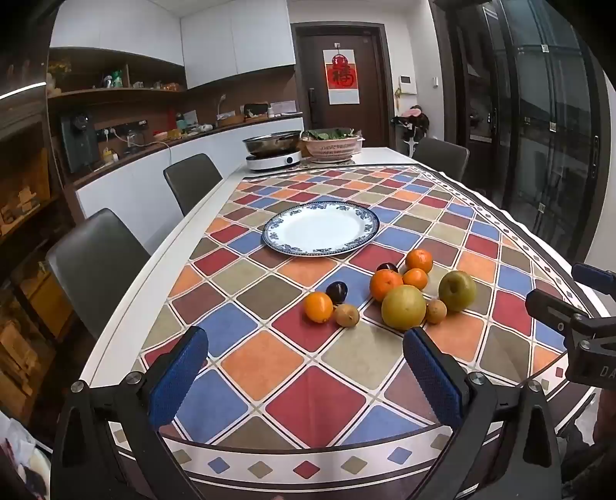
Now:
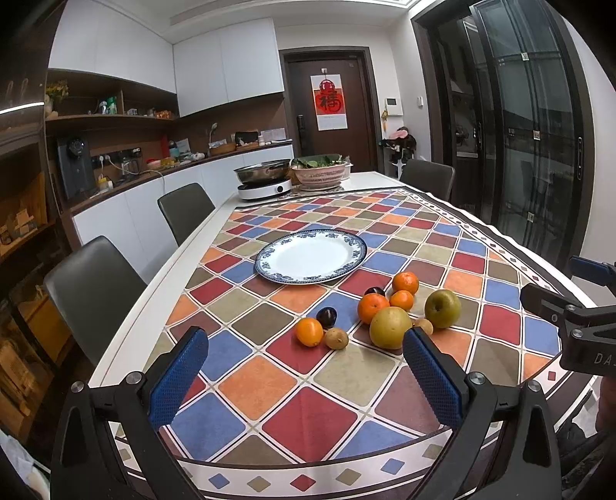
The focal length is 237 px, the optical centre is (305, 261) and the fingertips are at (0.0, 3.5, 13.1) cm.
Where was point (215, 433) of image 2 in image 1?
[216, 414]
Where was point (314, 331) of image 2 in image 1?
[324, 307]
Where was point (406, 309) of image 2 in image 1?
[420, 288]
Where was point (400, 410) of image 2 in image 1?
[411, 396]
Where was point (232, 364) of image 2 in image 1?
[236, 339]
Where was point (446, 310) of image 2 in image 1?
[461, 293]
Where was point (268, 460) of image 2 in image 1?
[271, 444]
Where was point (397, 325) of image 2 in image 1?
[411, 305]
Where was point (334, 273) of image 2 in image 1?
[345, 247]
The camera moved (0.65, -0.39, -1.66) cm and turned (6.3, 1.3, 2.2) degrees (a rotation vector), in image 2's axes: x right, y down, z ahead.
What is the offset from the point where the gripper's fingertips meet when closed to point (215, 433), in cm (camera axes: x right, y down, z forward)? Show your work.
In image 1: (216, 414)
Lens distortion: too large to triangulate
Depth ≈ 17.9 cm
Right of the camera ≈ -9.0 cm
Down from the camera ≈ 17.3 cm
Offset = (right, down, depth) - fingertips = (-9.0, 17.3, 17.9) - (0.0, 3.5, 13.1) = (-9.0, 13.8, 4.8) cm
Is that point where the fingertips would close? no
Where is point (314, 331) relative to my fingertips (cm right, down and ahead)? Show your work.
In image 1: (324, 307)
Lens distortion: small
Without the rotation = (324, 307) rotated by (-6.3, -1.3, -2.2) degrees = (321, 334)
Shift in x = 321 - 314 = 7 px, too small to triangulate
Depth ≈ 26.8 cm
Right of the camera ≈ 1.1 cm
Down from the camera ≈ 8.2 cm
Offset = (right, down, depth) - fingertips = (1.1, 8.2, 26.8) - (0.0, 3.5, 13.1) = (1.1, 4.7, 13.7) cm
Is that point where the fingertips would close? no
